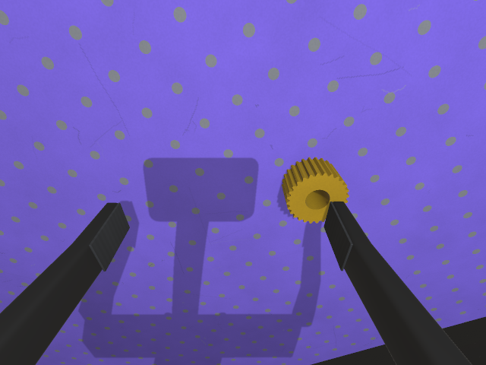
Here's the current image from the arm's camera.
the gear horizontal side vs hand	right
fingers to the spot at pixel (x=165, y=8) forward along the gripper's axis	2 centimetres
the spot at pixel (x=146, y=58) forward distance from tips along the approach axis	2 centimetres
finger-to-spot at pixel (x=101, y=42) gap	9 centimetres
